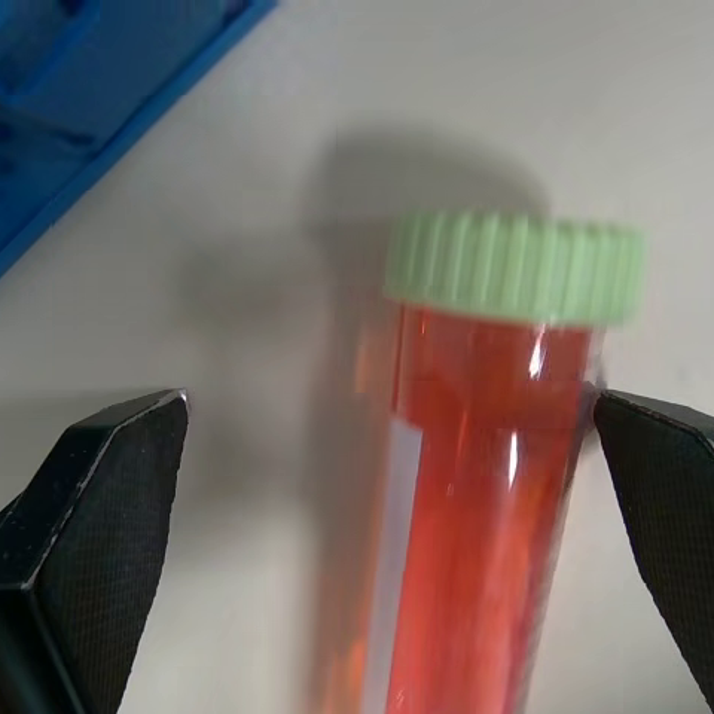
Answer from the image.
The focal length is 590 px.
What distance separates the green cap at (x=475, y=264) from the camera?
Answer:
~78 millimeters.
